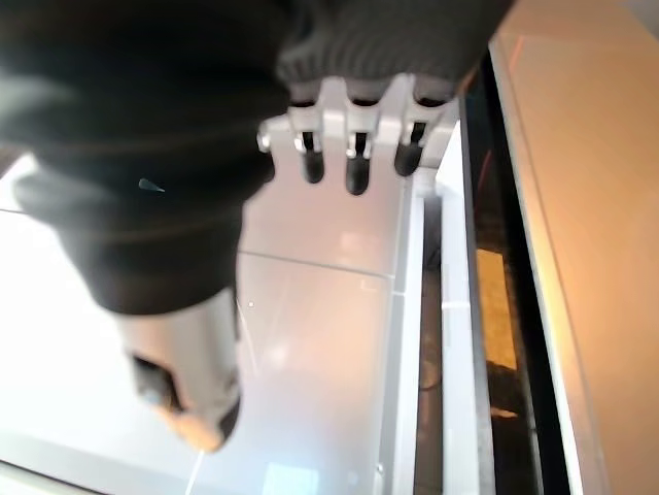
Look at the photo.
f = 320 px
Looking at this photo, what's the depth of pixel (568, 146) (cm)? Around 33.0cm
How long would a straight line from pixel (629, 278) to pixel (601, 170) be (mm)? Around 123mm
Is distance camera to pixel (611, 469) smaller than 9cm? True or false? False
